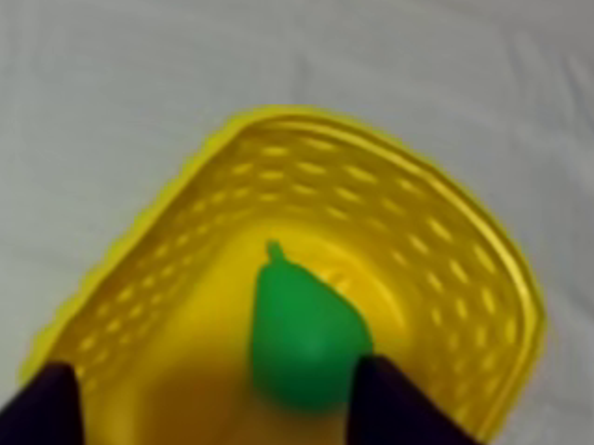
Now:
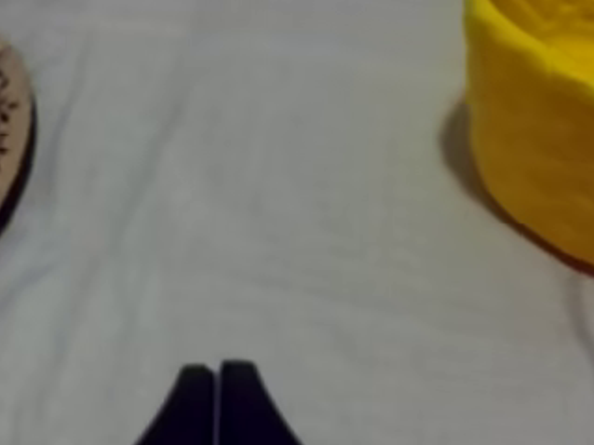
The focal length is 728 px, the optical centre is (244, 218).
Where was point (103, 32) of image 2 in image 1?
out of view
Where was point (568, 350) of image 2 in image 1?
out of view
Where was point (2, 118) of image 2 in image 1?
out of view
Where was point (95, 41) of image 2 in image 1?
out of view
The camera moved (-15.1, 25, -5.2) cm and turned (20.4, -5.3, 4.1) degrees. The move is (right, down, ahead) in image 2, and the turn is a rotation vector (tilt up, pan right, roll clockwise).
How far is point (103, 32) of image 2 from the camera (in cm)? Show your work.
Match in image 1: out of view, so can't triangulate
Estimated depth ~ 43.1 cm
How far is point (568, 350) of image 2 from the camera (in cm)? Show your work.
Match in image 1: out of view, so can't triangulate
Estimated depth ~ 28.8 cm
